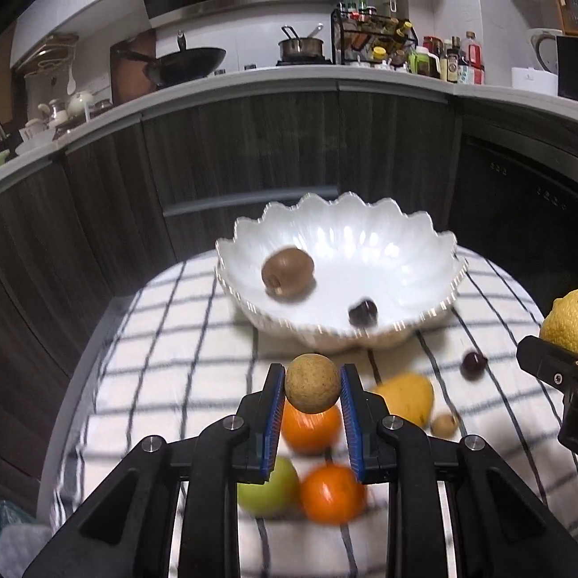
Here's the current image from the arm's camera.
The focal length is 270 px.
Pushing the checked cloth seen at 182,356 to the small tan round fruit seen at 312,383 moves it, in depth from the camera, closer
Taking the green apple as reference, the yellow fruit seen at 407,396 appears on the right side in the photo.
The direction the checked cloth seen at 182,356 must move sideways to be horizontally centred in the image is right.
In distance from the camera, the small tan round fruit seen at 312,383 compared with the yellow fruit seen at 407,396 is closer.
